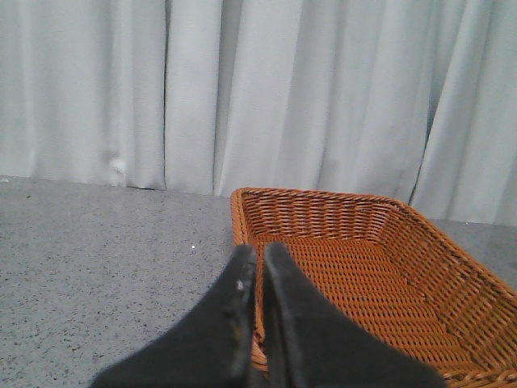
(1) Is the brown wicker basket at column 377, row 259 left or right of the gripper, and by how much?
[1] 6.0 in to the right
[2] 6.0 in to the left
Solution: 1
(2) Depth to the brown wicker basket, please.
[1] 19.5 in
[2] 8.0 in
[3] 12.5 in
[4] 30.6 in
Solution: 1
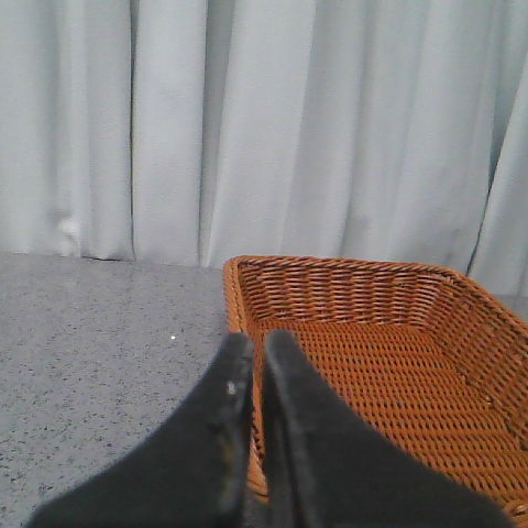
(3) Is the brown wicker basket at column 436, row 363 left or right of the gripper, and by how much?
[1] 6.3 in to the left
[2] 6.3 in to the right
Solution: 2
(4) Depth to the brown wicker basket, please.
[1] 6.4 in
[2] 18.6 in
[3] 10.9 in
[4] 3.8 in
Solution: 2
